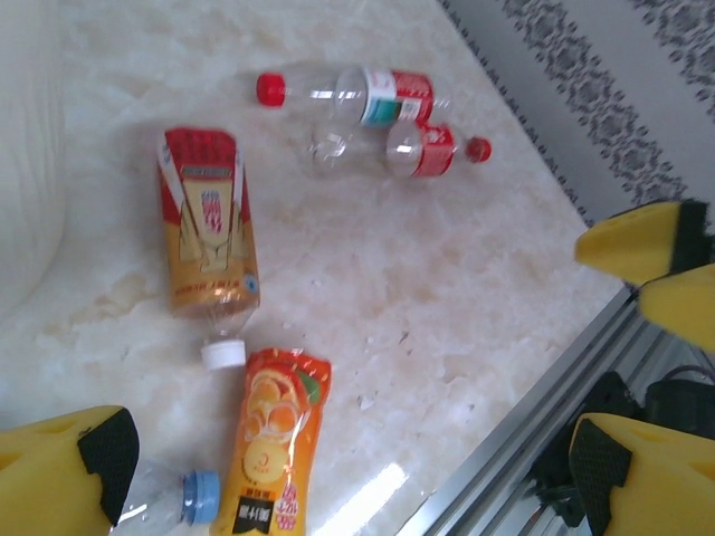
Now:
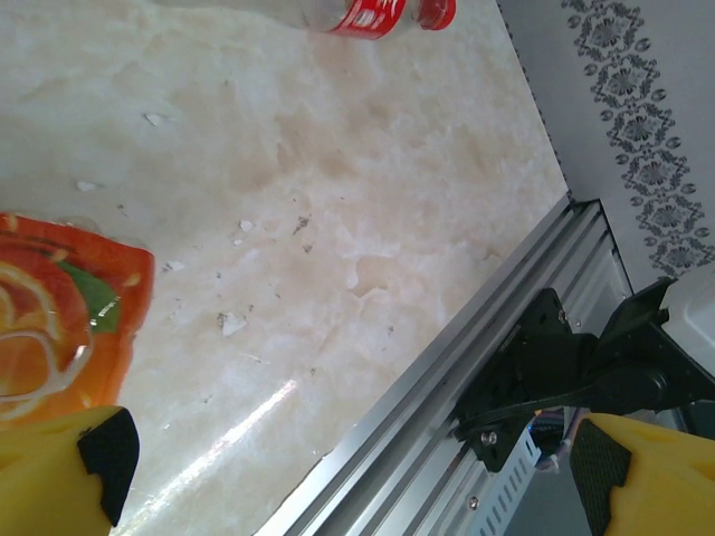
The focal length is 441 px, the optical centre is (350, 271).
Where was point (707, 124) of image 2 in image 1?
out of view
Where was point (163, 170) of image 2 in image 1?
[323, 312]
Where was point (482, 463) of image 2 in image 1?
[560, 518]
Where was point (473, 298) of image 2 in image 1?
[539, 382]
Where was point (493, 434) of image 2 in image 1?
[566, 495]
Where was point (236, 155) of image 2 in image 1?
[362, 298]
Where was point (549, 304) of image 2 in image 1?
[613, 385]
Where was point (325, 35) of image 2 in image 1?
[410, 208]
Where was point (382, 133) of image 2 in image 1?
[454, 267]
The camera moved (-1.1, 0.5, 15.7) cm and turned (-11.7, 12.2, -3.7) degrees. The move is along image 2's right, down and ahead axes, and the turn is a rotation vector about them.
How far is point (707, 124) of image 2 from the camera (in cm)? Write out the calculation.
Match in image 1: out of view, so can't triangulate
Depth ≈ 48.6 cm
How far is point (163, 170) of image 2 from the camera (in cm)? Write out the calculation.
Match in image 1: (323, 312)
Lens distortion: small
With the camera's turn undone = (323, 312) rotated by (11.7, -12.2, 3.7) degrees = (226, 216)
Disparity in x = 226 - 163 = 63 px
Pixels from centre = 226 - 350 = -124 px
Depth = (focal length * move right - pixels from centre * move ahead) / disparity = (441 * (-1.1) - (-124) * 15.7) / 63 = (-485.1 - (-1946.8)) / 63 = 1461.7 / 63 = 23.2 cm
